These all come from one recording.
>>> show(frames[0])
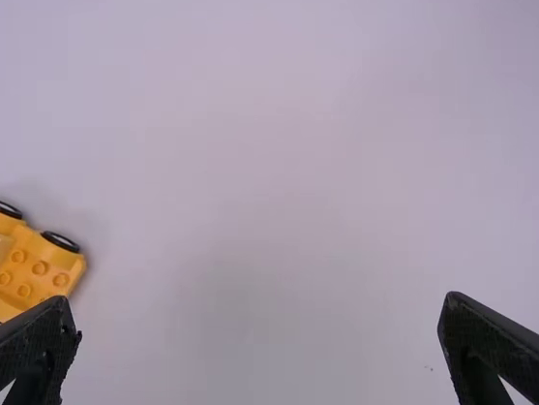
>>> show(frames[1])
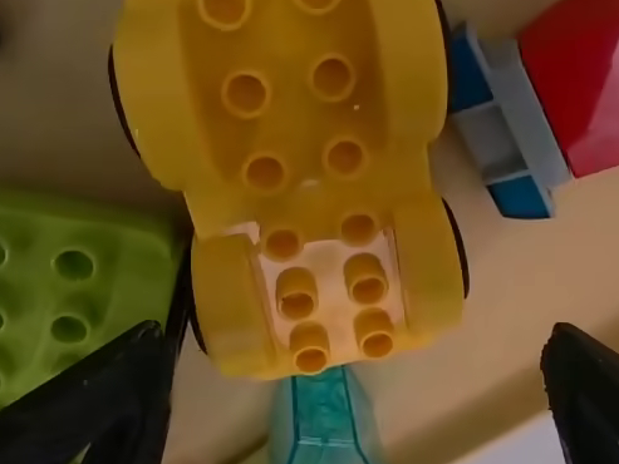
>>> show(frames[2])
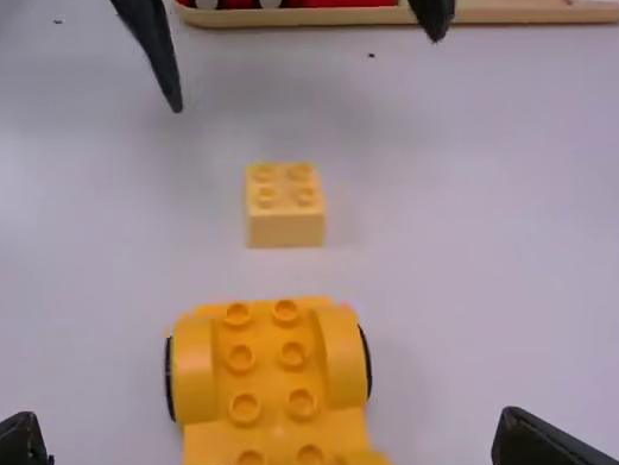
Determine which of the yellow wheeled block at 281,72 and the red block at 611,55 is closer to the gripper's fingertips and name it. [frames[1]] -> The yellow wheeled block.
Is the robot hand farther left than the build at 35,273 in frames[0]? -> Nope.
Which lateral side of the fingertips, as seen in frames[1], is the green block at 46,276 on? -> Left.
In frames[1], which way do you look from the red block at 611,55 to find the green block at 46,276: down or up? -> Down.
